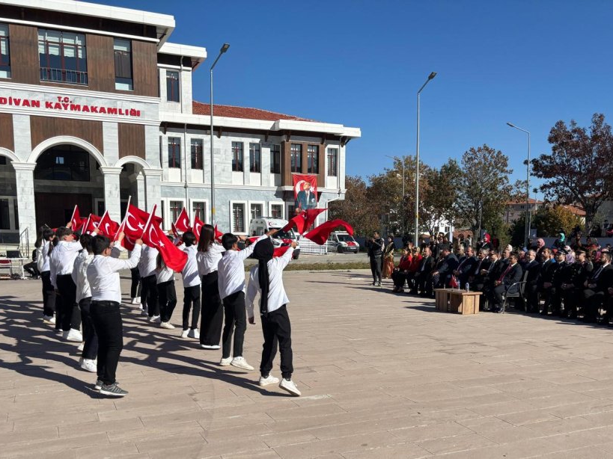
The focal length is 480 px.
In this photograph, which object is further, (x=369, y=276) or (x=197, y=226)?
(x=369, y=276)

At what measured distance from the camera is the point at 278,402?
5.58 metres

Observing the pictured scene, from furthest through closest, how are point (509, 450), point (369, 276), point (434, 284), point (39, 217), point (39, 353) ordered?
point (39, 217)
point (369, 276)
point (434, 284)
point (39, 353)
point (509, 450)

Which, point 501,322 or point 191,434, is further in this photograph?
point 501,322

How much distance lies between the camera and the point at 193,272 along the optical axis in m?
8.79

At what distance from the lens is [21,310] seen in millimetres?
11662

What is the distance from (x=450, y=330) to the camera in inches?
381

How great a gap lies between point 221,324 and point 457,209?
3764cm

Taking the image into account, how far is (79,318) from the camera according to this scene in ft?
28.2

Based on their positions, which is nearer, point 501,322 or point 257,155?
point 501,322

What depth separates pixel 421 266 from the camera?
50.3 feet

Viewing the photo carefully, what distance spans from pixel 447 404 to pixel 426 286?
980 cm

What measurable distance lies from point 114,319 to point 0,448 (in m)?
1.66

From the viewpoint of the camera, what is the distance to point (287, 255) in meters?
6.27

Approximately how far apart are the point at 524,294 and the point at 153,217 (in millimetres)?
9329

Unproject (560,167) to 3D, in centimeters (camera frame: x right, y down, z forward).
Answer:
(1674, -412, 3164)

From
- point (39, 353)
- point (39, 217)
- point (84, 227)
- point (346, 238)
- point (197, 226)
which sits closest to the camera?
point (39, 353)

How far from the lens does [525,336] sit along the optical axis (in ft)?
29.9

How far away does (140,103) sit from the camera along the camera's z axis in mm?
30279

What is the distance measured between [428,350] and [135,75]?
27942 mm

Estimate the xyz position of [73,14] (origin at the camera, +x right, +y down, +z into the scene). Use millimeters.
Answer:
(-13482, -12477, 28355)

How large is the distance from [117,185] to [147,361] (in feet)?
83.3

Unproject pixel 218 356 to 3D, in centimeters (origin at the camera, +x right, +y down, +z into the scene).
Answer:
(-137, 198, 759)
